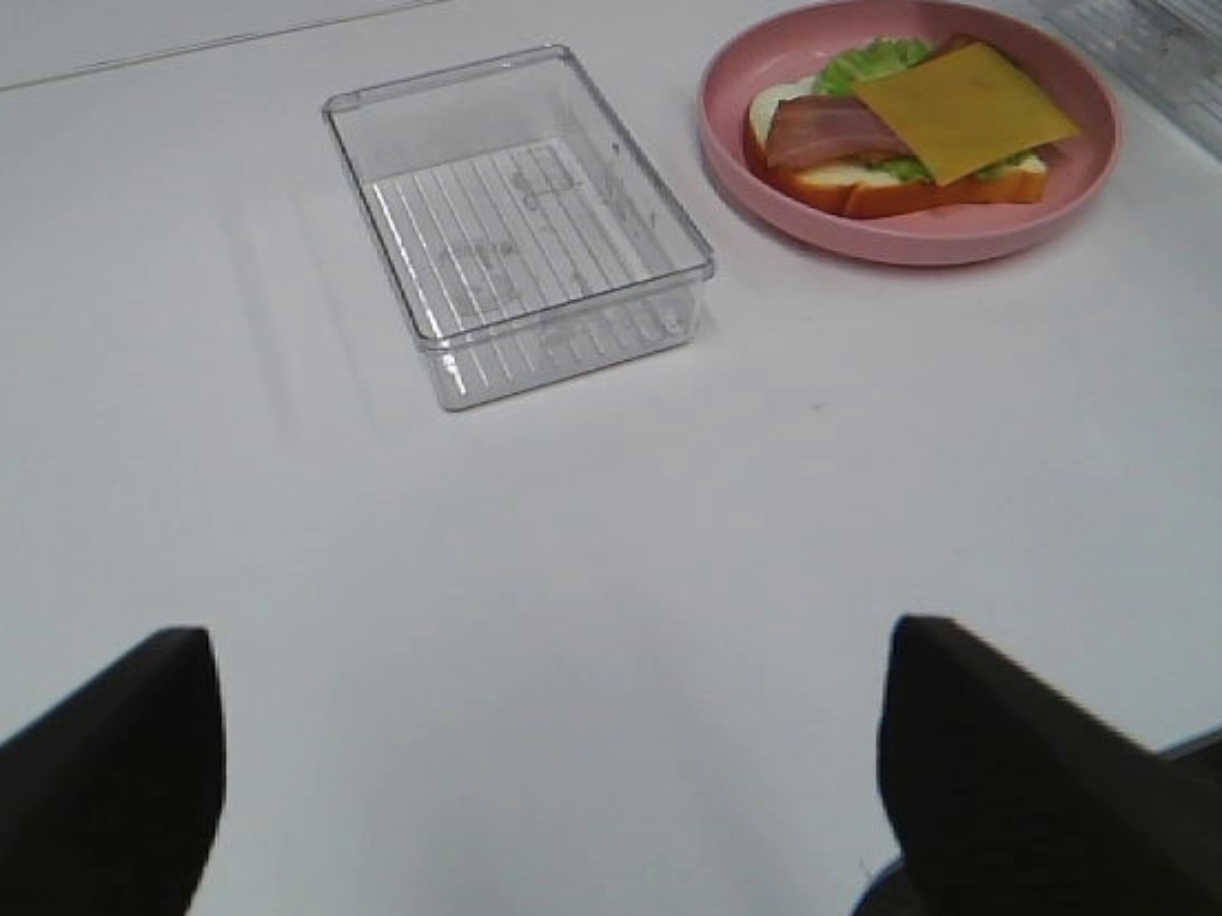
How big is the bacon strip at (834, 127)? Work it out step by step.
Real span ≈ 5.7 cm
Opposite edges: (768, 137), (882, 121)
Apparent span = √((882 − 768)² + (137 − 121)²) = 115 px
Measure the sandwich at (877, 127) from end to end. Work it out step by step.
Real span ≈ 15.6 cm
Opposite edges: (743, 141), (1059, 110)
Apparent span = √((1059 − 743)² + (141 − 110)²) = 318 px
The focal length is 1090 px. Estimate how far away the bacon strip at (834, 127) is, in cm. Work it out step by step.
Depth = focal length × real span / apparent span = 1090 × 5.7 / 115 = 54.0 cm
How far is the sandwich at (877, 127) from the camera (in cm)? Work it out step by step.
Depth = focal length × real span / apparent span = 1090 × 15.6 / 318 = 53.5 cm
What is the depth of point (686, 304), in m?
0.480
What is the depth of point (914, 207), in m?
0.542
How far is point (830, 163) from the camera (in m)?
0.542
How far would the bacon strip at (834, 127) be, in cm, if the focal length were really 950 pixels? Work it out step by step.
Depth = focal length × real span / apparent span = 950 × 5.7 / 115 = 47.1 cm
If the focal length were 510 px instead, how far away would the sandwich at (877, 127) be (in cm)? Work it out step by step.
Depth = focal length × real span / apparent span = 510 × 15.6 / 318 = 25.0 cm
